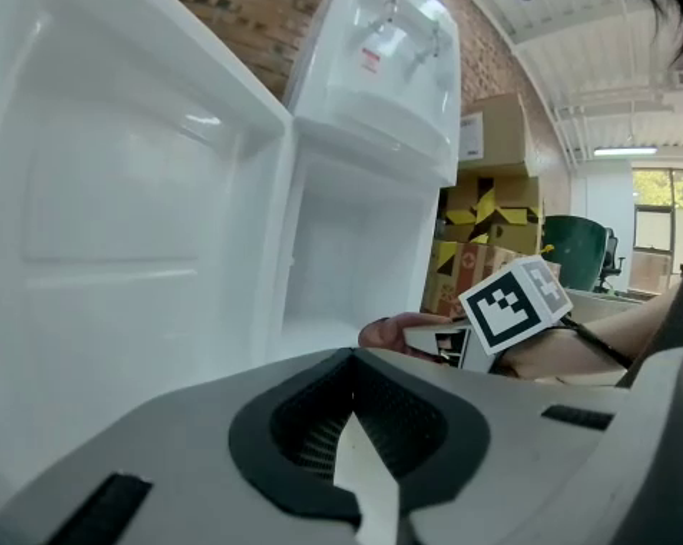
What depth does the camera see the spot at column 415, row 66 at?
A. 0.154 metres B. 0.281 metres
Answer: B
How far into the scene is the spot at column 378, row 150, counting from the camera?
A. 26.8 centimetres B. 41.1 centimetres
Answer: A
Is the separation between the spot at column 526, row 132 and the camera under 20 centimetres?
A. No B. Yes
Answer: A
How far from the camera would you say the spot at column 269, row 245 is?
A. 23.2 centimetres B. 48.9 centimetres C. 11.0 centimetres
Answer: A
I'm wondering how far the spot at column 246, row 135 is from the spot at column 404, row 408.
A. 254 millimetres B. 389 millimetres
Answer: A
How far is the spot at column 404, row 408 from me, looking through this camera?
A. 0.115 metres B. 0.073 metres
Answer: B
